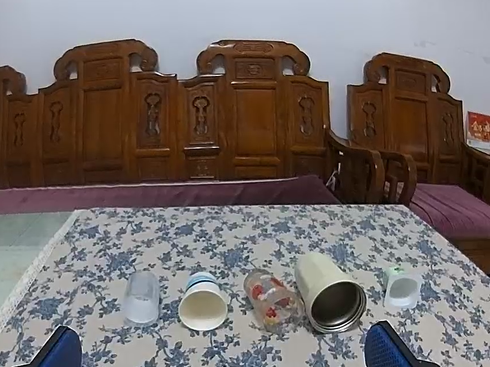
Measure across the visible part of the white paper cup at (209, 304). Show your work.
True span ≈ 6.9 cm
Endpoints: (183, 295), (227, 310)
Apparent span = √((227 − 183)² + (310 − 295)²) = 46 px
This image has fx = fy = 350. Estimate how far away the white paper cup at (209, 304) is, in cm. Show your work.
Depth = focal length × true span ÷ apparent span = 350 × 6.9 ÷ 46 = 52.5 cm
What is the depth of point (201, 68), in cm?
151.7
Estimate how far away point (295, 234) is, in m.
0.83
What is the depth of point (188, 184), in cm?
152.6
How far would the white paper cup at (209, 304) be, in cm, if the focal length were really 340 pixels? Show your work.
Depth = focal length × true span ÷ apparent span = 340 × 6.9 ÷ 46 = 51.0 cm
